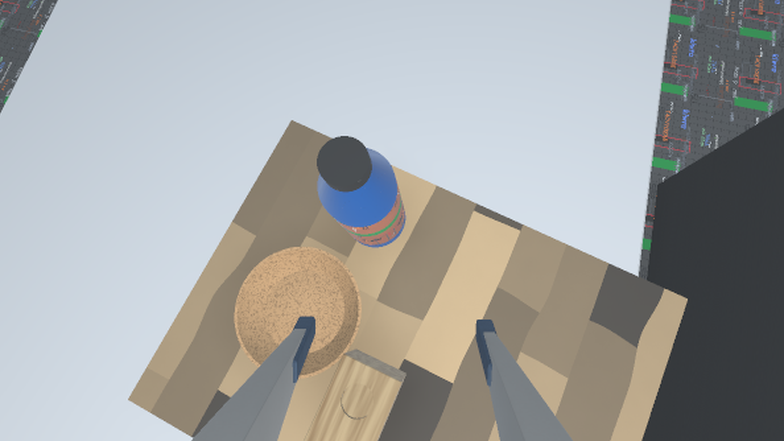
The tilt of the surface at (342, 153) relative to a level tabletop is 0°.
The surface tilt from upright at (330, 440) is 90°.
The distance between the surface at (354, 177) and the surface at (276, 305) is 19.0 cm.
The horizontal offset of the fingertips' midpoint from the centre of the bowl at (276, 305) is 9.5 cm.
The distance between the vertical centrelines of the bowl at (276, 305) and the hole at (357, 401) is 8.2 cm.
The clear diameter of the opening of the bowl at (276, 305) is 9.7 cm.
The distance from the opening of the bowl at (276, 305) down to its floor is 2.1 cm.
